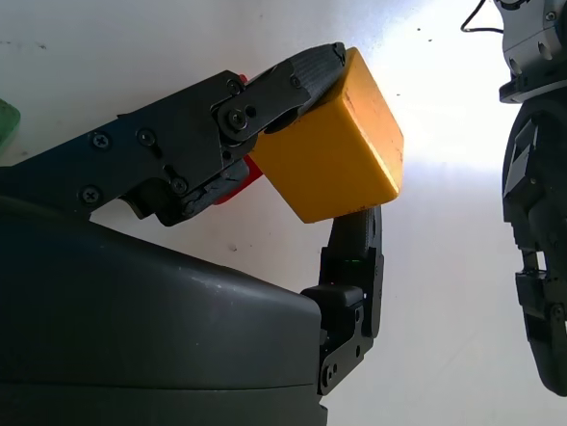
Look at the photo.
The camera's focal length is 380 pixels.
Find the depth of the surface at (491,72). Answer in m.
0.410
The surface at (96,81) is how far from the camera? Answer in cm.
19.0
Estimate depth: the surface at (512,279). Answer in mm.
491
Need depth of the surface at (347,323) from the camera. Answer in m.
0.118
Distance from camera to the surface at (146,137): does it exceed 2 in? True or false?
True
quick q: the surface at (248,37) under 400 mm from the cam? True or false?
True
